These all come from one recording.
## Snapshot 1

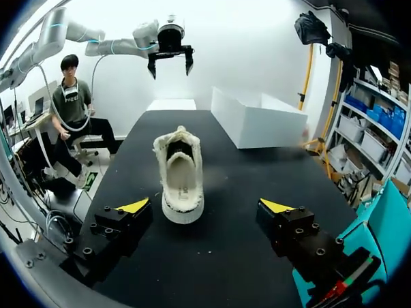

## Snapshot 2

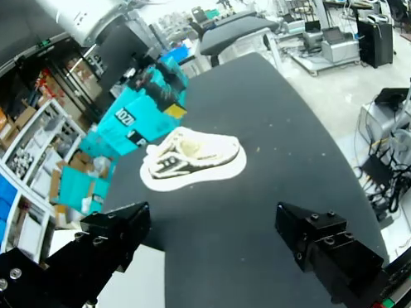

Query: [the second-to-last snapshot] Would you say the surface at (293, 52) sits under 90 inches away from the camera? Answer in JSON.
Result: {"estimate": true}
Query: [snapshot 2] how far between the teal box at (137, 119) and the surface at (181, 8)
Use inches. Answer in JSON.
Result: {"estimate_in": 199.8}
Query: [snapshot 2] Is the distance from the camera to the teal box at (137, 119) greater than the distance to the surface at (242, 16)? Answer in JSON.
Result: {"estimate": false}
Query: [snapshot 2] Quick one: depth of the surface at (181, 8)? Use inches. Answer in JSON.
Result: {"estimate_in": 143.8}
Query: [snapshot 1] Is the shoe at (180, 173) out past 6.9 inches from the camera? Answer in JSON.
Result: {"estimate": true}
